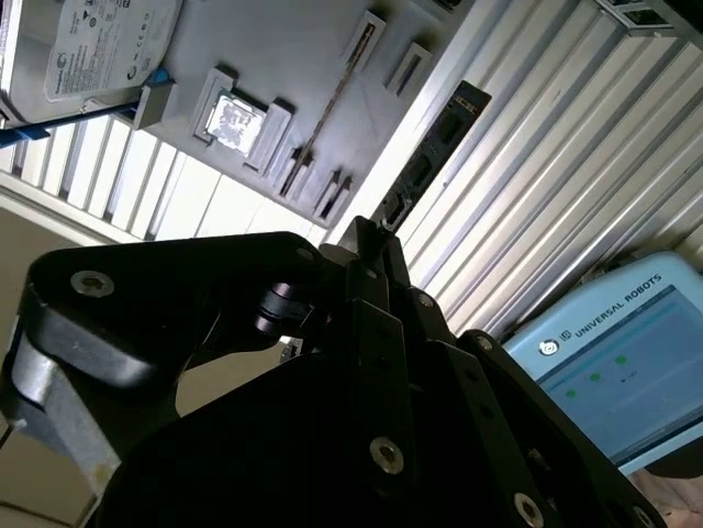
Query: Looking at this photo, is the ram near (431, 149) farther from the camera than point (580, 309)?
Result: no
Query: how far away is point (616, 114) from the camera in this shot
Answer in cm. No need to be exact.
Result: 32 cm
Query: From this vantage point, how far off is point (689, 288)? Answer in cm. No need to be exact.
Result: 35 cm
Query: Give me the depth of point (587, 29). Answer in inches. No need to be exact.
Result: 12 in
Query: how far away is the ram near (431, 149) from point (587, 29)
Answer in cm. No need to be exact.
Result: 23 cm
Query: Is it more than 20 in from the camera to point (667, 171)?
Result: no
